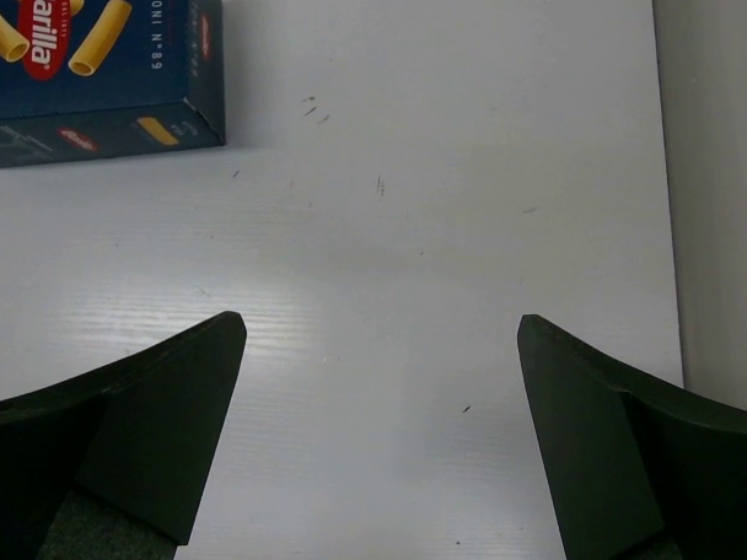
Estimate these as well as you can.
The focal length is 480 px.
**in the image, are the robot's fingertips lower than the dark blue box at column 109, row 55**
yes

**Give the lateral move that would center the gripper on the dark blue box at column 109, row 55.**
19.3 cm left

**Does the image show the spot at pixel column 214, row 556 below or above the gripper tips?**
below

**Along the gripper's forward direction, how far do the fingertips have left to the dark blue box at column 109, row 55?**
~23.5 cm

